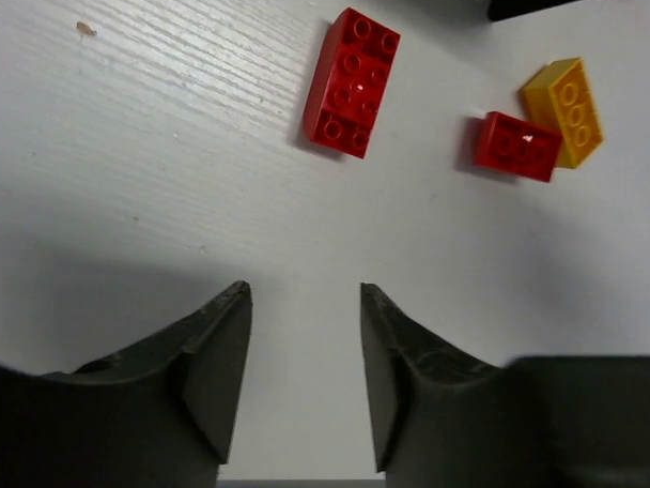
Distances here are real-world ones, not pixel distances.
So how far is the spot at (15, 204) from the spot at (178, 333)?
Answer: Approximately 127 mm
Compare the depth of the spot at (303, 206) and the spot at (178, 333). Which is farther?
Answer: The spot at (303, 206)
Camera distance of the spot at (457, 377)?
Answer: Approximately 67 mm
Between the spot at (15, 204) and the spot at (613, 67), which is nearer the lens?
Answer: The spot at (15, 204)
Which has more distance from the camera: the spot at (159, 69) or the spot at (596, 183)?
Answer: The spot at (596, 183)
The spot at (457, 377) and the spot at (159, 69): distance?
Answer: Approximately 177 mm
